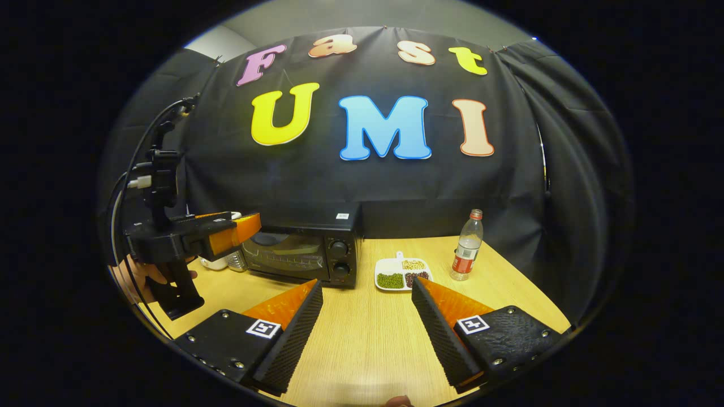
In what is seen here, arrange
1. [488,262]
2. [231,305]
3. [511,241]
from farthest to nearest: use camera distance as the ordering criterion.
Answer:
[511,241] > [488,262] > [231,305]

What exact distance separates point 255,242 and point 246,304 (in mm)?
188

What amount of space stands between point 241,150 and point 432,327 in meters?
0.896

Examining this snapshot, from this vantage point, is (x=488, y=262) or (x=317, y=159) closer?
(x=488, y=262)

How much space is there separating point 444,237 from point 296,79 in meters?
1.020

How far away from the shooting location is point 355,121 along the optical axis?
600 millimetres

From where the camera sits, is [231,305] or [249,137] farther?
[249,137]

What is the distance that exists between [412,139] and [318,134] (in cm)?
34.8

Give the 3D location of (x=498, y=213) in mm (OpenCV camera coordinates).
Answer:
(577, 28, 629)

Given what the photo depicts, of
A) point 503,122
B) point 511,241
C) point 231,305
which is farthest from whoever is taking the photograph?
point 511,241

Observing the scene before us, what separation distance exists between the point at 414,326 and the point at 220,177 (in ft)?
3.239

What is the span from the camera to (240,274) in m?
0.429

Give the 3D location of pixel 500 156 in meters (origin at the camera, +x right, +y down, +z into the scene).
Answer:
(0.574, -0.246, 0.579)

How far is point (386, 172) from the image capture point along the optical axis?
635mm

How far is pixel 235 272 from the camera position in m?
0.437

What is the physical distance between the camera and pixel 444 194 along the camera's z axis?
0.639 metres

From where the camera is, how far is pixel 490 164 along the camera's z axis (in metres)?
0.593

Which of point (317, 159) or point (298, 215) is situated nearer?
point (298, 215)

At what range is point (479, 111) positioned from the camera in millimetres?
553

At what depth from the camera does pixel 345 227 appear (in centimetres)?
37.2

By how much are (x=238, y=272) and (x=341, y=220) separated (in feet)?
1.310

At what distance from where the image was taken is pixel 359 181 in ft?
2.125

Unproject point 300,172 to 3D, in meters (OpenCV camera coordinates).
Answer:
(-0.245, -0.154, 0.652)
